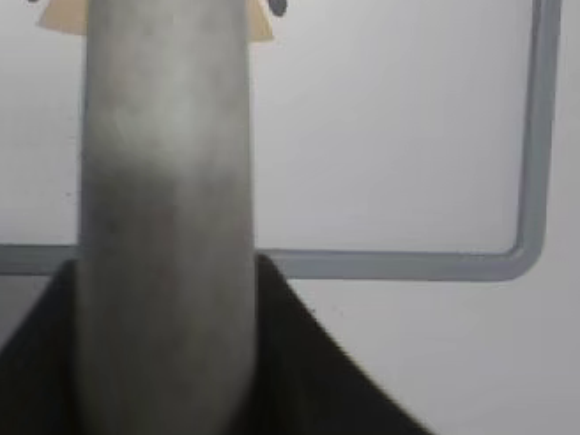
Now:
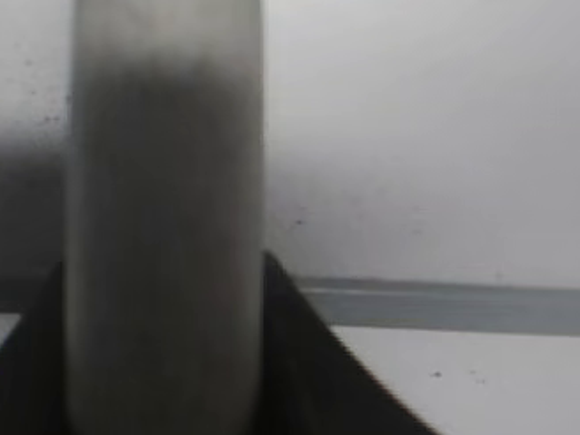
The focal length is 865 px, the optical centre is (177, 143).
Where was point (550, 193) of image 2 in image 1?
[376, 192]
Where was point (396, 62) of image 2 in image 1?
[288, 118]
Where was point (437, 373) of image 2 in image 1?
[316, 306]
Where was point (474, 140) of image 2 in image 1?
[333, 162]
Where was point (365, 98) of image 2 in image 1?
[270, 139]
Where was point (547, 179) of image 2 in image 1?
[373, 184]
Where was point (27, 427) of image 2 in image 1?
on the gripper
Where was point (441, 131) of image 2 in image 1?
[314, 158]
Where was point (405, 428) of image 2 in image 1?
on the gripper
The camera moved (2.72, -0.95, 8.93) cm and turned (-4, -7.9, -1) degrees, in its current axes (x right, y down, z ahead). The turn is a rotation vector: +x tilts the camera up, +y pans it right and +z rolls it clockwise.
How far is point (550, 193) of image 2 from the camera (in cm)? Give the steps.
Match in image 1: (376, 192)
Lens distortion: small
Without the rotation = (376, 192) rotated by (4, 7.9, 1) degrees = (506, 137)
Disparity in y = 137 − 193 = -56 px
Pixels from centre = 137 − 143 = -6 px
Depth = (focal length × move down − pixels from centre × move ahead) ÷ disparity = (865 × (-0.95) − (-6) × 8.93) ÷ (-56) = (-821.75 − (-53.58)) ÷ (-56) = -768.17 ÷ (-56) = 13.7 cm
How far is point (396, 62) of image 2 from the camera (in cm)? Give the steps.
Match in image 1: (288, 118)
Lens distortion: small
Without the rotation = (288, 118) rotated by (4, 7.9, 1) degrees = (414, 59)
Disparity in x = 414 − 396 = 18 px
Pixels from centre = 414 − 177 = 237 px
Depth = (focal length × move right − pixels from centre × move ahead) ÷ disparity = (865 × 2.72 − 237 × 8.93) ÷ 18 = (2352.8 − 2116.41) ÷ 18 = 236.39 ÷ 18 = 13.1 cm
